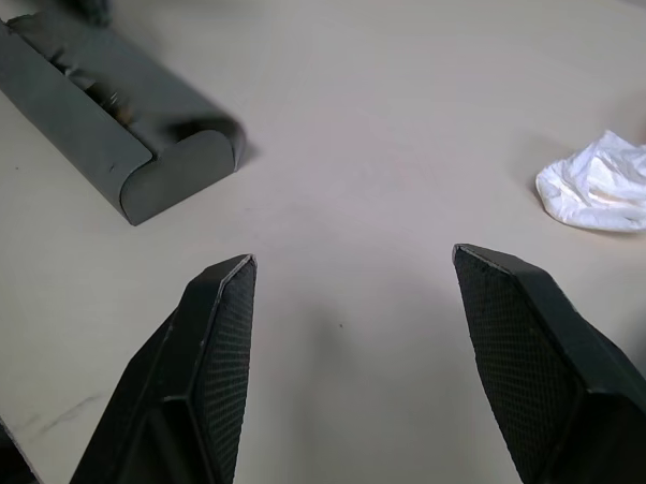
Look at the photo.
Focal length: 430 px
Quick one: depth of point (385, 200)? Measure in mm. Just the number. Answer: 203
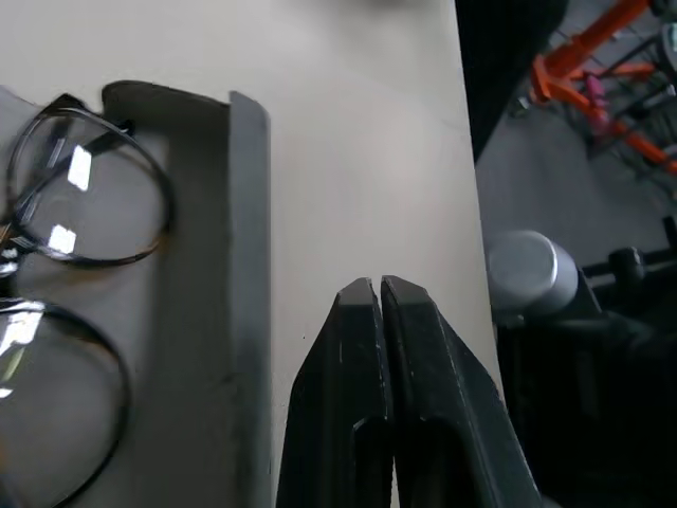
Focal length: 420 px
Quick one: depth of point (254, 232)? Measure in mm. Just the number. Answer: 141
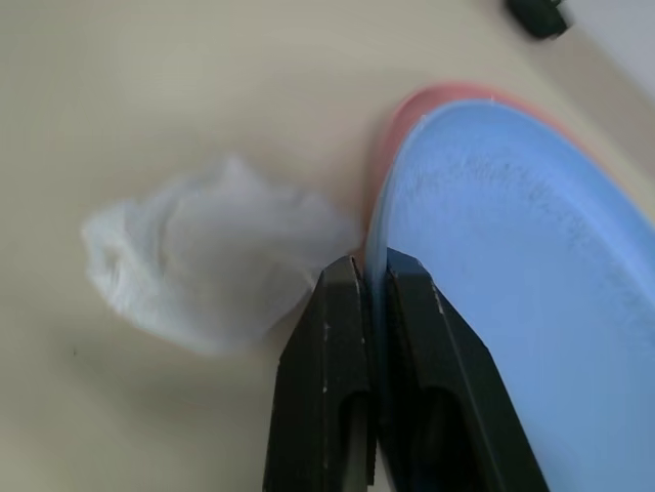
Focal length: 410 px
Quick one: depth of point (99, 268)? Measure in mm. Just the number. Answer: 117
